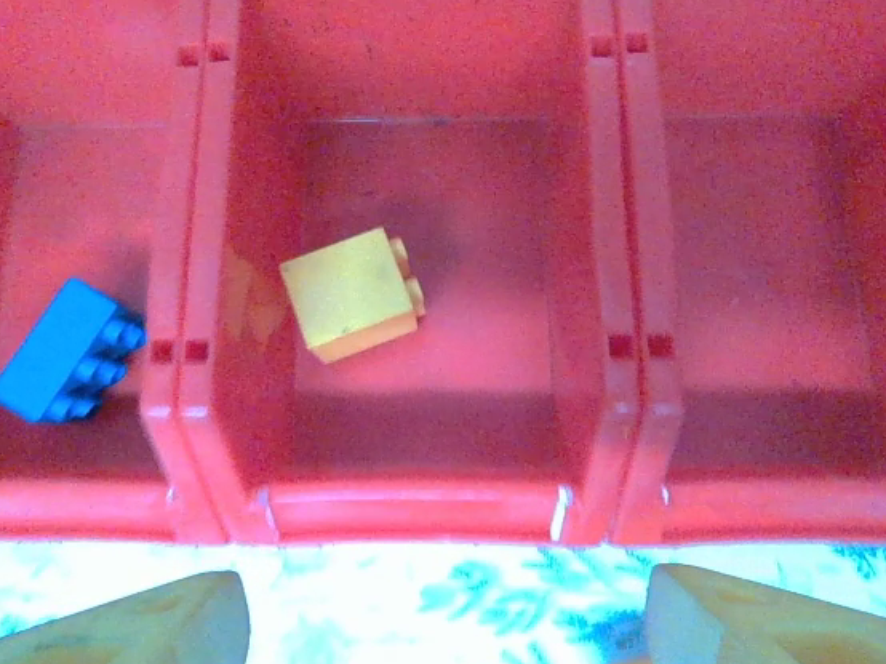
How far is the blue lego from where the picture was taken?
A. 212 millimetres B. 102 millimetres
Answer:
A
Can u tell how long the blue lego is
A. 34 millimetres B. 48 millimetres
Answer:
B
